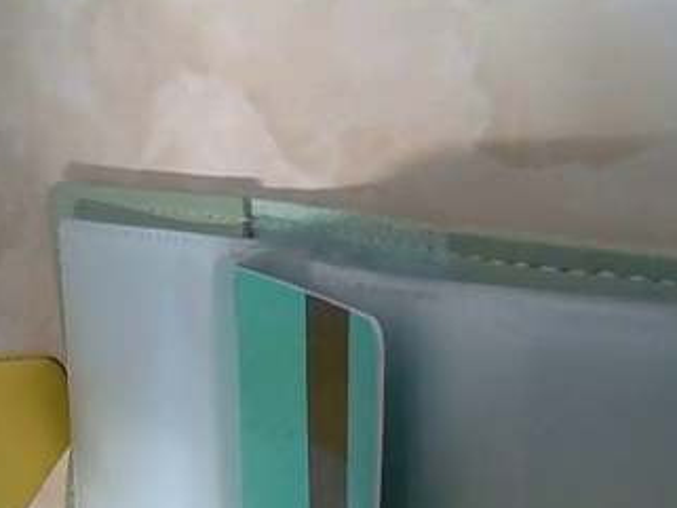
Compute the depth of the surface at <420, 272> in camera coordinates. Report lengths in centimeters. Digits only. 10.4
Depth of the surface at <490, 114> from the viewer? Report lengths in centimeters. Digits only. 9.6
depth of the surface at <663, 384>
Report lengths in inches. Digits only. 3.2
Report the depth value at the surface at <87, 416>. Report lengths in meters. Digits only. 0.160
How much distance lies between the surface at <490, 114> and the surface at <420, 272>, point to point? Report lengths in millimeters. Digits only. 21
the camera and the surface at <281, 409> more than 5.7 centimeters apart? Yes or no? yes
